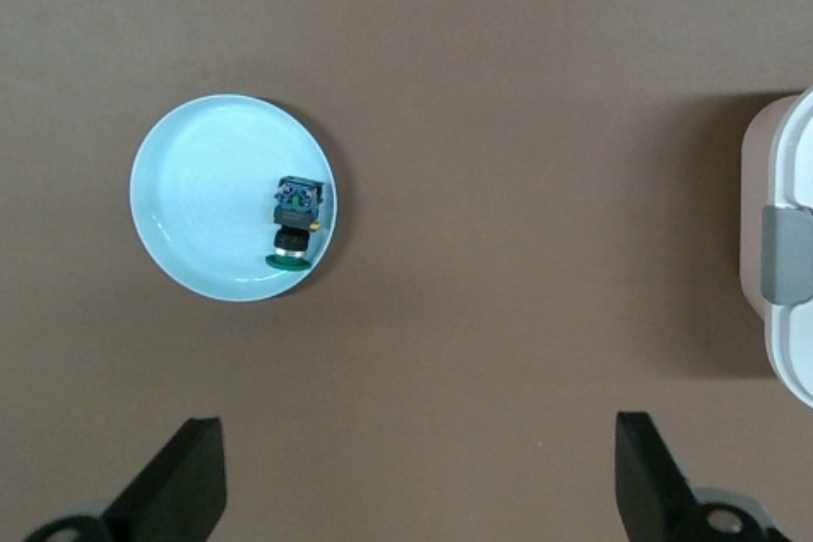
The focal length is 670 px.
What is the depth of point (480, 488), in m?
0.630
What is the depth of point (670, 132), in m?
0.575
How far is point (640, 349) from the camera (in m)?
0.603
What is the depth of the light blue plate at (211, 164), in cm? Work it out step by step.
Actual span ≈ 18.5 cm
Edge pixels: (233, 94), (233, 300)
Span in the image = 300 − 94 = 206 px
Depth = focal length × actual span / span in the image = 670 × 18.5 / 206 = 60.2 cm
